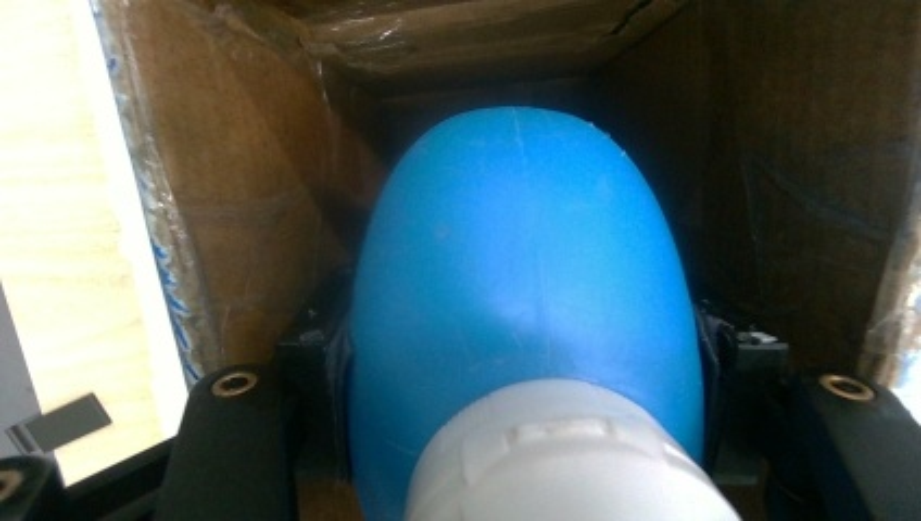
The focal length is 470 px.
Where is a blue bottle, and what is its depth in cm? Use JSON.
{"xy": [520, 283], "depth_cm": 7.1}
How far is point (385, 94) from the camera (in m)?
0.190
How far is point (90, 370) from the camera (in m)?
0.259
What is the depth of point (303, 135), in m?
0.107
